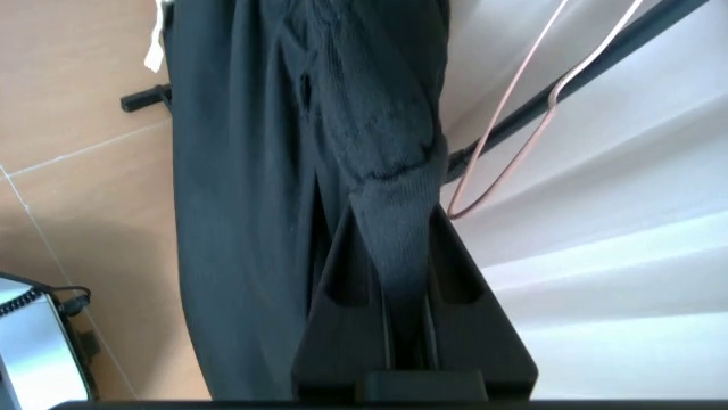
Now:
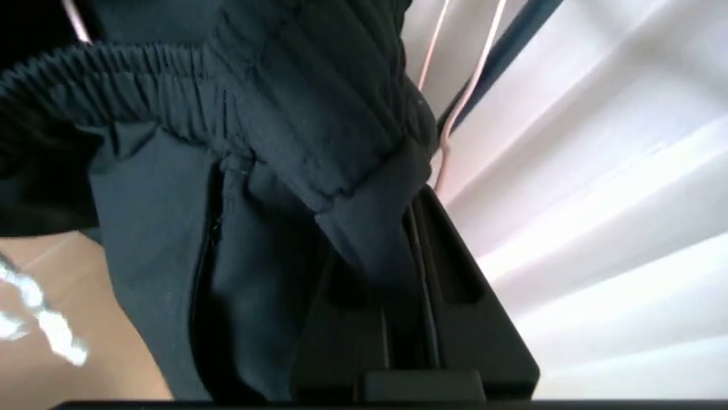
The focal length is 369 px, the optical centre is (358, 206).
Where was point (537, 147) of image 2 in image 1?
[626, 164]
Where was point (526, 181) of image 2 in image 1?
[601, 196]
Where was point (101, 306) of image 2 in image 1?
[169, 191]
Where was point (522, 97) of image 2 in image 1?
[630, 107]
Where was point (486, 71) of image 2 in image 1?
[608, 54]
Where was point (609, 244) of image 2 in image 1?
[667, 286]
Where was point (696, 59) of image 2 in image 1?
out of view
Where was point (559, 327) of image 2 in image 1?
[580, 353]
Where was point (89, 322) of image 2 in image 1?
[156, 201]
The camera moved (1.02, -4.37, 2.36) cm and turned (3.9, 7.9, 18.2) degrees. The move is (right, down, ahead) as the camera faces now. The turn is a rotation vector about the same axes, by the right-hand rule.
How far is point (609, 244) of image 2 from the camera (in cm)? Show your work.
Same point in image 1: (667, 286)
Lens distortion: too large to triangulate
Depth by eye ≈ 62.0 cm
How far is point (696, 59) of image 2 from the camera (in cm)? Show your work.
Same point in image 1: out of view, so can't triangulate
Depth by eye ≈ 41.4 cm
